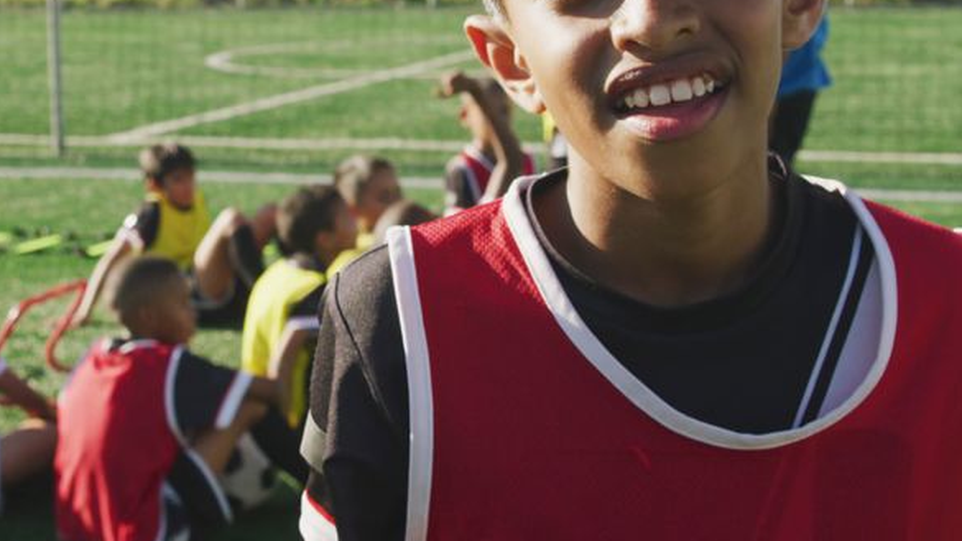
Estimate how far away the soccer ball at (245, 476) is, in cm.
472.7
